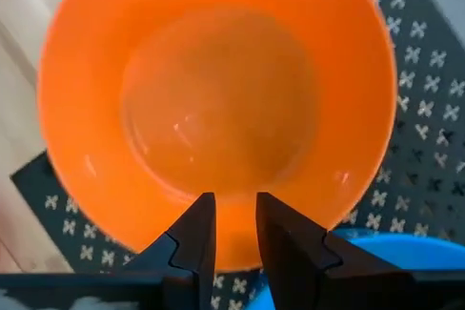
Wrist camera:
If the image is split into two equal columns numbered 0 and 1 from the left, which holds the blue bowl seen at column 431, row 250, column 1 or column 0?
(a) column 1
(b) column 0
(a)
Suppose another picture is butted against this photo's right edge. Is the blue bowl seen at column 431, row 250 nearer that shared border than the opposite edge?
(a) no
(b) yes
(b)
